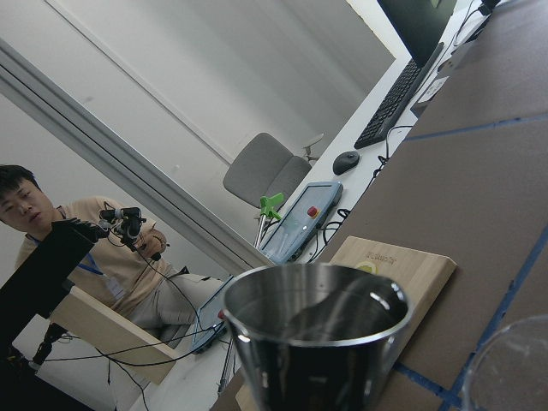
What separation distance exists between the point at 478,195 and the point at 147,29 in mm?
2488

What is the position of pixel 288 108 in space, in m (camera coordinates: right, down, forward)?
(0.103, -0.710, 2.842)

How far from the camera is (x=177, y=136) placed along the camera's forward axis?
2.568 meters

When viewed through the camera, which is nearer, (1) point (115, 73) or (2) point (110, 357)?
(2) point (110, 357)

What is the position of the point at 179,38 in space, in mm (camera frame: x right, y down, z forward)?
(-613, -1095, 2567)

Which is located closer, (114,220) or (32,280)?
(32,280)

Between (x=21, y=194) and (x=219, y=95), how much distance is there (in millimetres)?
1512

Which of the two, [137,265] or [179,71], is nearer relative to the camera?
[137,265]

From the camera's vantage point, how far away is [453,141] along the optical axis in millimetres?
675

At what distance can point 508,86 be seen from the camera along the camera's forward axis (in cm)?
65.8

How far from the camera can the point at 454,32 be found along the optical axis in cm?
130.1

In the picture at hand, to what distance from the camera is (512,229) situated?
456mm

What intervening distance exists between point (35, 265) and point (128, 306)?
56.3 cm

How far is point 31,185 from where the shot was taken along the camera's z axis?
1.484 metres

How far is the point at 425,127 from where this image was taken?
789 mm

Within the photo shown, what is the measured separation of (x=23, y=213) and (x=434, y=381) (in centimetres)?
150.9

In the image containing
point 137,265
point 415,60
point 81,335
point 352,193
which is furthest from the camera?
point 137,265

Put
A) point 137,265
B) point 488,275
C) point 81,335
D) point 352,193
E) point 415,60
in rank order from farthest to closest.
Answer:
point 137,265
point 81,335
point 352,193
point 415,60
point 488,275

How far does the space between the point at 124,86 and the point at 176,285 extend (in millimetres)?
1456

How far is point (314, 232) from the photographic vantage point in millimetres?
1087

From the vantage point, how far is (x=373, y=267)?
57.7cm

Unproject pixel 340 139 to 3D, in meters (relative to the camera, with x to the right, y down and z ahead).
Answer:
(0.247, -0.255, 1.496)

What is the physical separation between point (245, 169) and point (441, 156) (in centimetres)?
164.8
